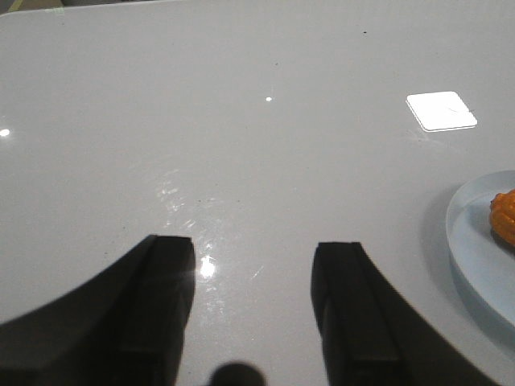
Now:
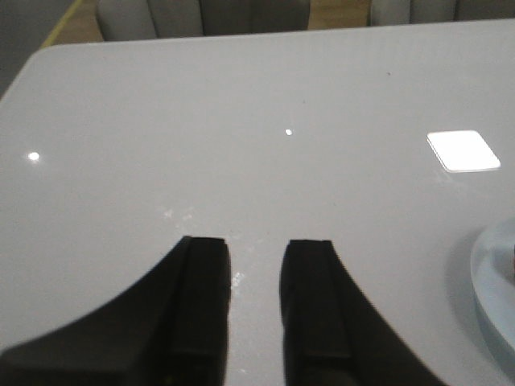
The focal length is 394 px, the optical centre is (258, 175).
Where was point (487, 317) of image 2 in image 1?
[462, 274]
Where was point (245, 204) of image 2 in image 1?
[216, 171]
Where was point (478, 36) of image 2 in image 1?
out of view
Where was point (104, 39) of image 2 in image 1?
[63, 4]
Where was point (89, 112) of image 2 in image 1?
[50, 81]
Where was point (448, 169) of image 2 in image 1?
[426, 129]
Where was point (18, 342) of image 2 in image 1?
out of view
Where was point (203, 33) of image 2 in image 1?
out of view
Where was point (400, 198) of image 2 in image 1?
[376, 159]
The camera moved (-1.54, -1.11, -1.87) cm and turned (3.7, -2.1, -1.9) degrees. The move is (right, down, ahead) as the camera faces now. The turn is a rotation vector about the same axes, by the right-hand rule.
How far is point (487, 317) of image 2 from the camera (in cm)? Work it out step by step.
Same point in image 1: (462, 274)
Lens distortion: small
With the camera's turn undone = (462, 274) rotated by (-3.7, 2.1, 1.9) degrees = (481, 311)
Parallax in x = 481 - 487 = -6 px, too small to triangulate
Depth ≈ 33.4 cm
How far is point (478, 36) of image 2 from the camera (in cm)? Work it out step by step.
Same point in image 1: out of view, so can't triangulate
Depth ≈ 74.9 cm
